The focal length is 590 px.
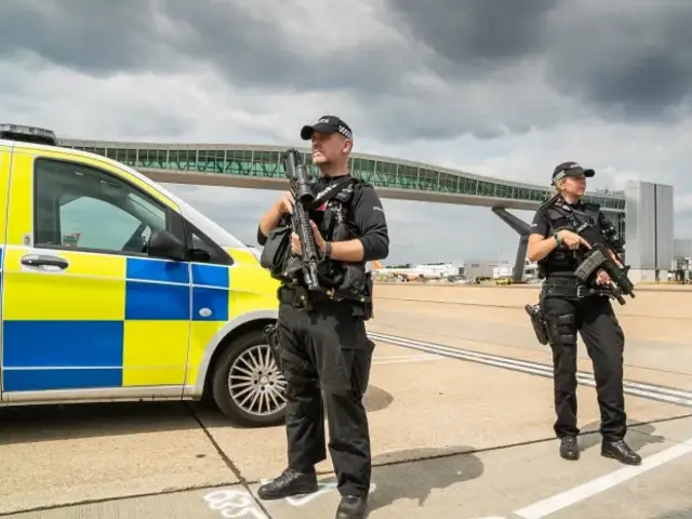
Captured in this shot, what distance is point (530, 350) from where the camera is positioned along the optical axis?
829cm

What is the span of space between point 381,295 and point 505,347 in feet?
73.2

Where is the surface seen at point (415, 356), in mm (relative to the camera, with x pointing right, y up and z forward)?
(902, -1252, 7691)

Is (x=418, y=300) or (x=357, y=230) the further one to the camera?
(x=418, y=300)

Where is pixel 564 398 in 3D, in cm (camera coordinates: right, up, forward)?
(132, -84, 360)

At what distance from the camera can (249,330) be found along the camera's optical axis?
3.91 metres

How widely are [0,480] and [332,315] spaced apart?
6.18ft

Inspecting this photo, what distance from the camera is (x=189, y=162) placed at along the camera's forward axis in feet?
194

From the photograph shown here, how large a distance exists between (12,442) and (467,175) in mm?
76268

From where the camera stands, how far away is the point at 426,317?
14.7 metres

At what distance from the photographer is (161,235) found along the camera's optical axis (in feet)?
11.5

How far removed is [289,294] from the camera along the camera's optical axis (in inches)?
104

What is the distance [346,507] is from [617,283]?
2149mm

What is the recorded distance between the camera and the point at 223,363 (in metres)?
3.81

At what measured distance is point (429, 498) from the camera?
9.25 feet

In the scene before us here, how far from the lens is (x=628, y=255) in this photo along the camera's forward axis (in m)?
65.6

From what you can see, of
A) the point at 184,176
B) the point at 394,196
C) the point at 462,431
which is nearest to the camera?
the point at 462,431

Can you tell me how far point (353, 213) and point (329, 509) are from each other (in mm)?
1326

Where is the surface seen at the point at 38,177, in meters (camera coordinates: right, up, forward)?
(-1.84, 0.49, 3.55)

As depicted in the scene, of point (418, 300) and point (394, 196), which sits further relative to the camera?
point (394, 196)

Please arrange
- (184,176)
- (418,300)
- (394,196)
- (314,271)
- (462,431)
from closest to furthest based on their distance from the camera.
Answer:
(314,271)
(462,431)
(418,300)
(184,176)
(394,196)

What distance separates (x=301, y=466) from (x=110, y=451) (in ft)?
4.30

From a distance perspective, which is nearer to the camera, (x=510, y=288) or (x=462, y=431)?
(x=462, y=431)
